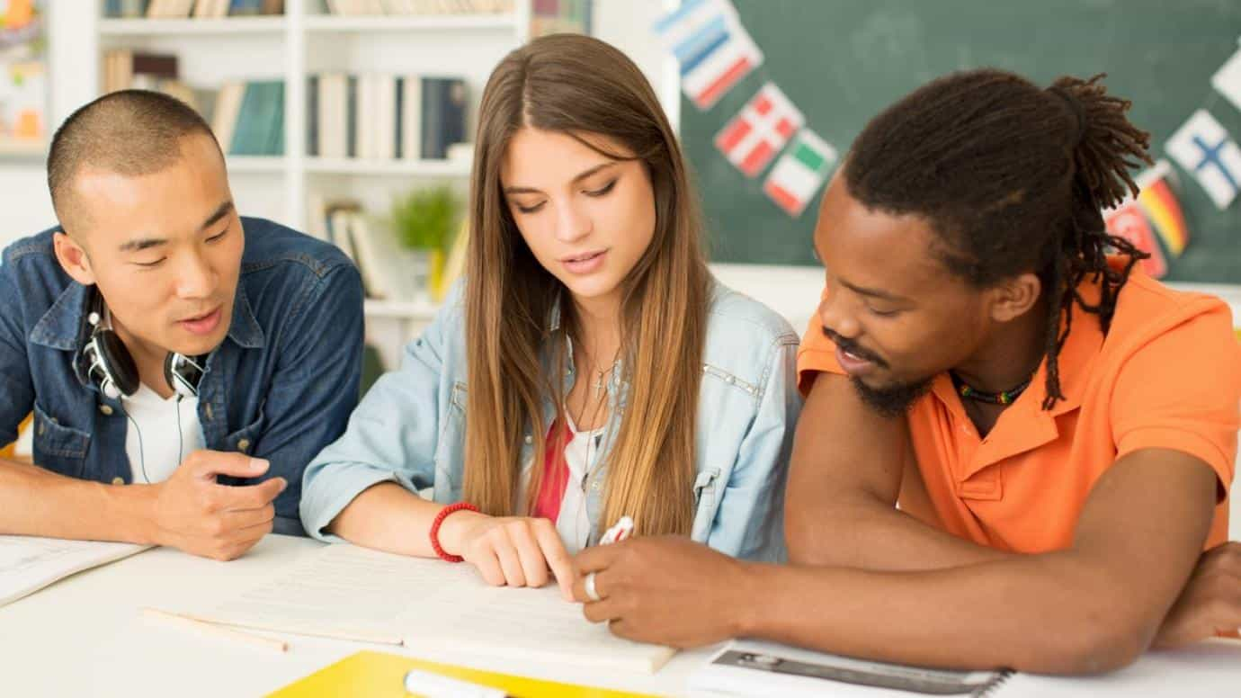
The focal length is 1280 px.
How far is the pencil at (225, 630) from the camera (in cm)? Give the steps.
Edge pixels: (143, 613), (289, 648)
Real size across the line of sight ~ 14.3 cm
Size in the image = sqrt((289 - 143)**2 + (648 - 613)**2) = 150 px
Distance = focal length * real size / size in the image = 1280 * 14.3 / 150 = 122.0 cm
